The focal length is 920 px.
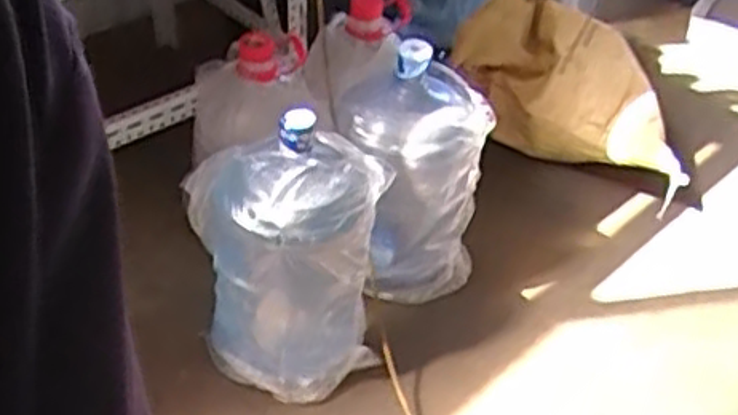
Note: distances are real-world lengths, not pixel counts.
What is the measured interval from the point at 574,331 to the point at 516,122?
1.586 ft

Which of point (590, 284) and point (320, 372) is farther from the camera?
point (590, 284)

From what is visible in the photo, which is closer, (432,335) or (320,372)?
(320,372)

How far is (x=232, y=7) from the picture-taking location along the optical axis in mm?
1971

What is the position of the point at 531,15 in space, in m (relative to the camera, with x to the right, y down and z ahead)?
(0.330, -0.392, 1.884)

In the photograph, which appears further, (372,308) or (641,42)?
(641,42)

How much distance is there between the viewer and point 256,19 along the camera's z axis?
6.295 ft

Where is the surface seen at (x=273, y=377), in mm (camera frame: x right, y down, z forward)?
(-160, 287, 1534)

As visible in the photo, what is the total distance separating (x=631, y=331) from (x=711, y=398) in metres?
0.169

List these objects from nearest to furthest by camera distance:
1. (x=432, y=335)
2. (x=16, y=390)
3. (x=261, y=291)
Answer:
(x=16, y=390)
(x=261, y=291)
(x=432, y=335)

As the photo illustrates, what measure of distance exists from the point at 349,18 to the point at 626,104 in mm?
548

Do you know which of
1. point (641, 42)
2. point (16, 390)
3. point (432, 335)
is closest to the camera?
point (16, 390)

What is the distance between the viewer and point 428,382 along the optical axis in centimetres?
159.2

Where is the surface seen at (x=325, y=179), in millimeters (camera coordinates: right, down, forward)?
(-66, -42, 1372)

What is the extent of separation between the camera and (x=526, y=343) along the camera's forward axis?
5.382 feet

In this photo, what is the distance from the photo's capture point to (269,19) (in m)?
1.861

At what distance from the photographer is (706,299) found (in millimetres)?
1740

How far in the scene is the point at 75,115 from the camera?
19.4 cm

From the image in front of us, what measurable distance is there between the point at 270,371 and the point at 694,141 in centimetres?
103.1

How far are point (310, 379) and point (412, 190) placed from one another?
0.362 meters

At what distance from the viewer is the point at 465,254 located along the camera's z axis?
175.0 centimetres

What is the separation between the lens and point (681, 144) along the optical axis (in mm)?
1927

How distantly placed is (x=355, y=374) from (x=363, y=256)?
9.05 inches
